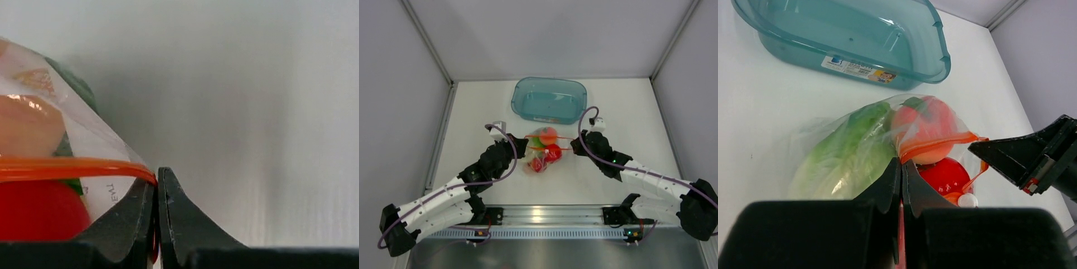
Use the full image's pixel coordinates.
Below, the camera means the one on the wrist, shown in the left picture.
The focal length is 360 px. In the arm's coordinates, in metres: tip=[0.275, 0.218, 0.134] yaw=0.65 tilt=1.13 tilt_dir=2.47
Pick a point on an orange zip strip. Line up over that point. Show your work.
Orange zip strip: at (12, 169)
Going straight down, the gripper lands at: (157, 174)
Gap right in the image ≈ -0.035 m
Gap up in the image ≈ 0.000 m
Image right, in the arm's axes = (cos(yaw), sin(yaw)) = (cos(0.65), sin(0.65)) = (0.796, 0.605)
Image up, in the arm's axes = (-sin(yaw), cos(yaw)) = (-0.605, 0.796)
Move = gap right · image right + gap up · image up = -0.035 · (0.796, 0.605) + 0.000 · (-0.605, 0.796) = (-0.028, -0.021) m
New position = tip + move = (0.275, 0.218) + (-0.028, -0.021) = (0.247, 0.197) m
Distance to move = √((-0.028)² + (-0.021)²) = 0.035 m
Already lined up (within 0.02 m)? 0.035 ≥ 0.02, so no
